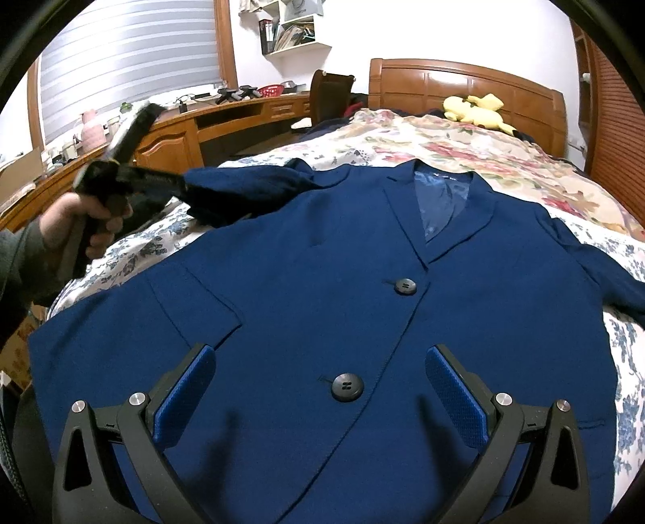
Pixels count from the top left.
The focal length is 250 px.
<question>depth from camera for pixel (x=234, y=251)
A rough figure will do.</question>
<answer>262 millimetres.</answer>
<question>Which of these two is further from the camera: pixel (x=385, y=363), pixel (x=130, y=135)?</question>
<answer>Pixel (x=130, y=135).</answer>
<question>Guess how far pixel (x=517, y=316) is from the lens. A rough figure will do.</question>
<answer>162 millimetres.</answer>
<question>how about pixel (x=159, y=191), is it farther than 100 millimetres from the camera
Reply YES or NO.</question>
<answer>YES.</answer>
